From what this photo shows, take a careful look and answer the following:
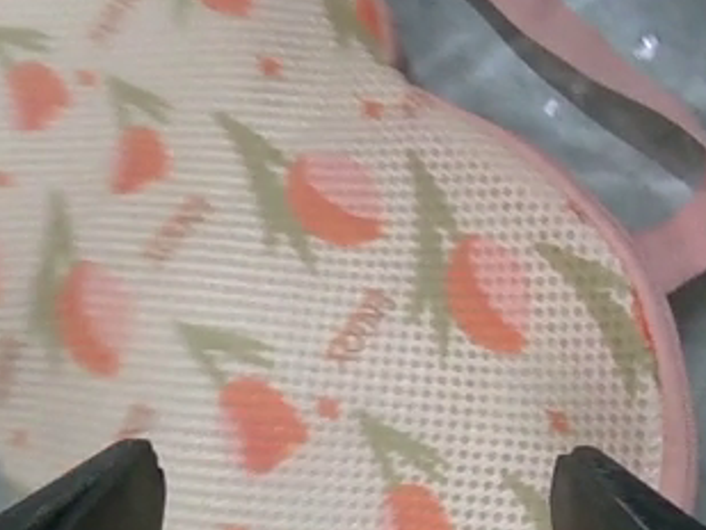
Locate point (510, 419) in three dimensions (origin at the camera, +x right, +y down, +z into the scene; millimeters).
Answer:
(37, 37, 231)

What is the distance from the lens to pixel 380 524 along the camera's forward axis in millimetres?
227

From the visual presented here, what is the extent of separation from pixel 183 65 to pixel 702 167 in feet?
0.47

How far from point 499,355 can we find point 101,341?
0.10m

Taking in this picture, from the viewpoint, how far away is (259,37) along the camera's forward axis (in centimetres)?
27.2

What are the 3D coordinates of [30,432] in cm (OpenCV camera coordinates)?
(-8.5, 4.4, 26.1)

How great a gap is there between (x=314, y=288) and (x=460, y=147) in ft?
0.16

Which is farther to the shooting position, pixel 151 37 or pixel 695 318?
pixel 151 37

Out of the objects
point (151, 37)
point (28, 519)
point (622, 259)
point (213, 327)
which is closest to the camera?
point (28, 519)

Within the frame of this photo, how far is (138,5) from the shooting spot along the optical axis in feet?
0.95

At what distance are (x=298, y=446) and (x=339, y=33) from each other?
110mm

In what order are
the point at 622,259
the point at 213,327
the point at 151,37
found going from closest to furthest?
the point at 622,259 < the point at 213,327 < the point at 151,37

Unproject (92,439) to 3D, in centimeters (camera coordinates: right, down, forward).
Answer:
(-6.5, 4.4, 24.7)

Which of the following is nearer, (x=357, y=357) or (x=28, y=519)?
(x=28, y=519)

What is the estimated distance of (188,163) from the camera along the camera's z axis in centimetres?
26.4

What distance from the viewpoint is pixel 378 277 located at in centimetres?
24.4

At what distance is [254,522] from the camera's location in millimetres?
228

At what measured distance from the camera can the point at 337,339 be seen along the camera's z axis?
0.24 metres

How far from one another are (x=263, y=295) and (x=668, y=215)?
0.11 m

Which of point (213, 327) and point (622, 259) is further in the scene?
point (213, 327)

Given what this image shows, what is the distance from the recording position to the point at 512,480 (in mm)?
227

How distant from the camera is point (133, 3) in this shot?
0.29m
